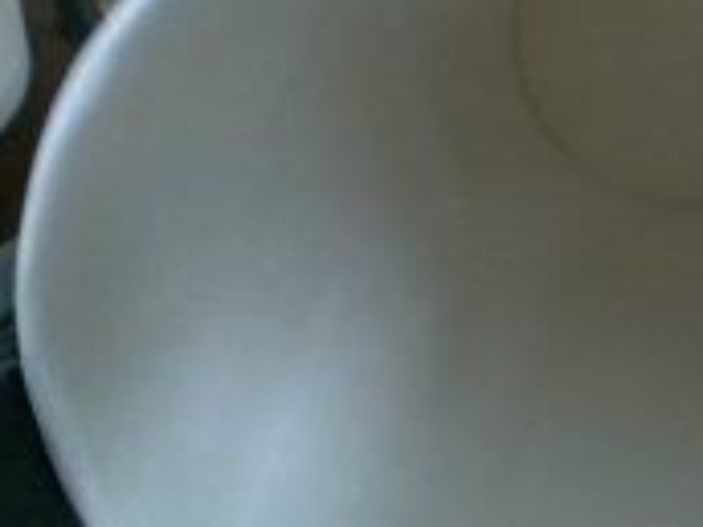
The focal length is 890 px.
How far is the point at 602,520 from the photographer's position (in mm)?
83

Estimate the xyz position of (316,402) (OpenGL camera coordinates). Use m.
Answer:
(-0.003, -0.012, -0.080)

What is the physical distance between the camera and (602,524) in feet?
0.272

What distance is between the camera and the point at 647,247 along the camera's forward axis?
9.8cm

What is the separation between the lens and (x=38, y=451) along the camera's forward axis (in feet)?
0.211

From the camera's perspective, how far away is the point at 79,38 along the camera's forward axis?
233 mm

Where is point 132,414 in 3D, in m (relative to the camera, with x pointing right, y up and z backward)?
(-0.015, -0.011, -0.066)

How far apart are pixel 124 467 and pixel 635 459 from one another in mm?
48

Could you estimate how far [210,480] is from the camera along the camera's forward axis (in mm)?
72

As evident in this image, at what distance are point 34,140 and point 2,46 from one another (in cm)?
2.3

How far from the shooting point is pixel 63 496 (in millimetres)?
67

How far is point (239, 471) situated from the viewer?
7.4cm

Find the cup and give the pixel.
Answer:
[696, 243]
